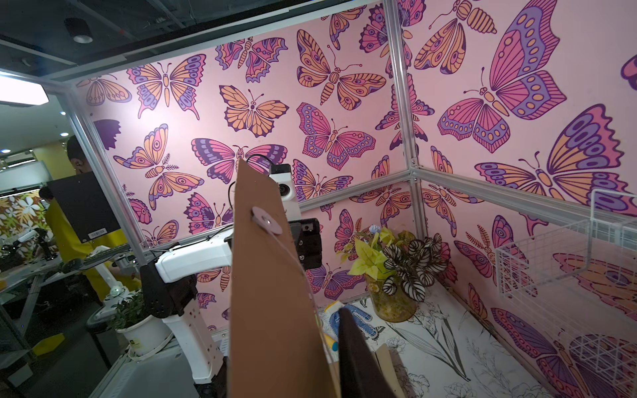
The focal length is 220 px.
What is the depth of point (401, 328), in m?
0.70
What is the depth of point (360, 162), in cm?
82.1
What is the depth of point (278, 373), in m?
0.07
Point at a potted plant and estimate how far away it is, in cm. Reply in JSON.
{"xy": [144, 330], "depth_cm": 85.6}
